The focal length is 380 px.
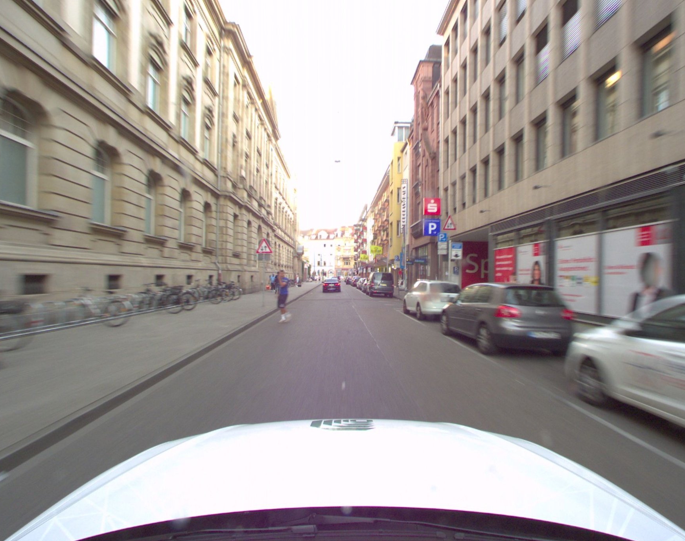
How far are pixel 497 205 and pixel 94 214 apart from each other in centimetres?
1665

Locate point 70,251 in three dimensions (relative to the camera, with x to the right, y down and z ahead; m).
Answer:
(-7.77, -0.55, 10.74)

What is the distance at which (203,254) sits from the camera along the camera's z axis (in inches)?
872

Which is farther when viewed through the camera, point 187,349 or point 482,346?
point 482,346

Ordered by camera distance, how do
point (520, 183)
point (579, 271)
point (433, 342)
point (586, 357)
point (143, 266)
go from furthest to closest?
point (520, 183) → point (143, 266) → point (579, 271) → point (433, 342) → point (586, 357)

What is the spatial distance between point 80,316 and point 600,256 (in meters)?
14.5

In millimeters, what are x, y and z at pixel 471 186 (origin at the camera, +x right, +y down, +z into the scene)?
(7394, -4759, 22206)

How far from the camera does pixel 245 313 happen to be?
46.8 ft

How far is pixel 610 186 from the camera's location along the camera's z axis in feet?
35.7

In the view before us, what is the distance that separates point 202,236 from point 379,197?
48858mm

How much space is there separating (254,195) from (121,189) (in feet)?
59.4

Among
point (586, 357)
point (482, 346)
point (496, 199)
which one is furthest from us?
point (496, 199)

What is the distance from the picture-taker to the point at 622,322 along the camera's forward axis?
13.8ft

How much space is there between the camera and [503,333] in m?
7.07

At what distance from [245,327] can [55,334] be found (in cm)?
458

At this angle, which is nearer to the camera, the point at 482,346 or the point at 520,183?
the point at 482,346

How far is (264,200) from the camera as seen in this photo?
3669cm

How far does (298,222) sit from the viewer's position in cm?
7597

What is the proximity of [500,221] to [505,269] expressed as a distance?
2.24 meters

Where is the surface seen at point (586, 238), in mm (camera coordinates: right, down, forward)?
(7533, -980, 11938)

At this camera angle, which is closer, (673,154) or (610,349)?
(610,349)

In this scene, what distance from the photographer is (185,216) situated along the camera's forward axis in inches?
791

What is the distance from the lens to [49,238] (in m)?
10.1
